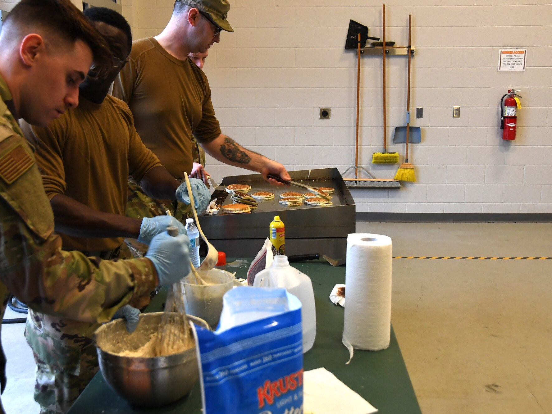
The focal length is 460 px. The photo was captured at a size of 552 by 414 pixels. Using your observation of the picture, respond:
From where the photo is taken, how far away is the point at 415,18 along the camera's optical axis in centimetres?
502

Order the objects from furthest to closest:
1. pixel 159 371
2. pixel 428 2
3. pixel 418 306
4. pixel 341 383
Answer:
pixel 428 2 > pixel 418 306 > pixel 341 383 > pixel 159 371

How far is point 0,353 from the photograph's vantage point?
40.2 inches

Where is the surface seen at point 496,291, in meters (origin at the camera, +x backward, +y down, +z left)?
(-3.44, 0.62, -1.63)

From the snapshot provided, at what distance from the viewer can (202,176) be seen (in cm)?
327

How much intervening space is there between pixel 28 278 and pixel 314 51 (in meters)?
4.83

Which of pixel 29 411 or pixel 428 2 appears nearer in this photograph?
pixel 29 411

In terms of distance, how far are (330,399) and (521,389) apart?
174cm

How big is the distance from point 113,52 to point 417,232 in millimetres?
4256

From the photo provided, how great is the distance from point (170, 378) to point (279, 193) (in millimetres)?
2533

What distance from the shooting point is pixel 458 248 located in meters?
4.47

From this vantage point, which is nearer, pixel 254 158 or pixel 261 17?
pixel 254 158

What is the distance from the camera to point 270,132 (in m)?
5.36

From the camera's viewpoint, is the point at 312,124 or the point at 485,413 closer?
the point at 485,413

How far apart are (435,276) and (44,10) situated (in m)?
3.49

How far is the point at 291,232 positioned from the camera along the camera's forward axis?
2.46m

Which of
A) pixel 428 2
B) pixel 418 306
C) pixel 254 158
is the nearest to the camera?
pixel 254 158

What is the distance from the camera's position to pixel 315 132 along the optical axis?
5325 mm

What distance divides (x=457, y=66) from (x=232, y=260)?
4192 millimetres

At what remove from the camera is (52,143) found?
1327mm

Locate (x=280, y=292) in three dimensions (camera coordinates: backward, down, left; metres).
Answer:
(-0.86, 0.16, -0.01)

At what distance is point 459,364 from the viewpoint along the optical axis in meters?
2.47

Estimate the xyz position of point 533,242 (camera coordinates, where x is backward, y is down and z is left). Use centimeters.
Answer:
(-466, 36, -258)
